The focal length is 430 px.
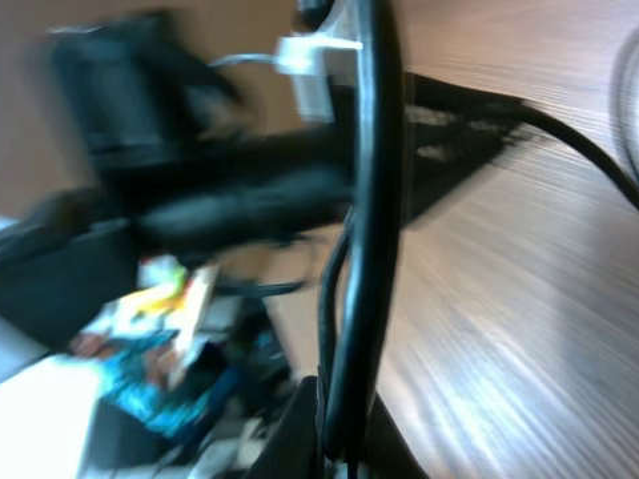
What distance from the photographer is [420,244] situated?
1.412 ft

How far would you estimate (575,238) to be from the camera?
0.918 ft

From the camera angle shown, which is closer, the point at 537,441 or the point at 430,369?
the point at 537,441

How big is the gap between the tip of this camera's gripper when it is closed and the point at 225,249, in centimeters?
14.6

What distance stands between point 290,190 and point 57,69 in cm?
11.2

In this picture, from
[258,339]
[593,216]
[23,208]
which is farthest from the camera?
[258,339]

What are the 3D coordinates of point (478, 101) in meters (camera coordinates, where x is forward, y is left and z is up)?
(0.202, -0.076, 0.066)

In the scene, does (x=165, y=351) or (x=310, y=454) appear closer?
(x=310, y=454)

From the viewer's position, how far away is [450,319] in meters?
0.373

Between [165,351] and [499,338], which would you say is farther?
[165,351]

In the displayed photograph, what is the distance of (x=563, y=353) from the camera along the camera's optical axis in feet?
0.898

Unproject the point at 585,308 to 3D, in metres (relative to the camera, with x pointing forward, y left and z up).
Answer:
(0.266, -0.169, -0.044)

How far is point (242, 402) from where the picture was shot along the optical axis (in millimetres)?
2413

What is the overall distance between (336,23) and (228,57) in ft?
1.709

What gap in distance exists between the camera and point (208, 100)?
21.5cm

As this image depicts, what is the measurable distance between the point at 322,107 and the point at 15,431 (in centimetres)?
255.2

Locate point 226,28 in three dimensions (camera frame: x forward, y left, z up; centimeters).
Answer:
(67.9, 14.4, 33.0)

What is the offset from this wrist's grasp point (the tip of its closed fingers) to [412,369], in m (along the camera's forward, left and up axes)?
(0.314, -0.085, -0.090)

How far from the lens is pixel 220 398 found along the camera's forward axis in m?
2.371

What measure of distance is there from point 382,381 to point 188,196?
0.318 metres

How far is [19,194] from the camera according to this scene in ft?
2.319

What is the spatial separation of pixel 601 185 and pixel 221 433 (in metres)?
2.532

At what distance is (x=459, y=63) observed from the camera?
1.381 feet

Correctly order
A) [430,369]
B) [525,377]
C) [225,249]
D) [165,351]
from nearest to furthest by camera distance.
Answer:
1. [225,249]
2. [525,377]
3. [430,369]
4. [165,351]

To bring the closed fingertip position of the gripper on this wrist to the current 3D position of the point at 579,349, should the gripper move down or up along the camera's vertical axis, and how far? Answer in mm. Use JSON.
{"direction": "down", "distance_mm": 35}

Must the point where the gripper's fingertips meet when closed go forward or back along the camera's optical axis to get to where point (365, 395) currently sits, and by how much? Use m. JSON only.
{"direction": "back", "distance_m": 0.029}
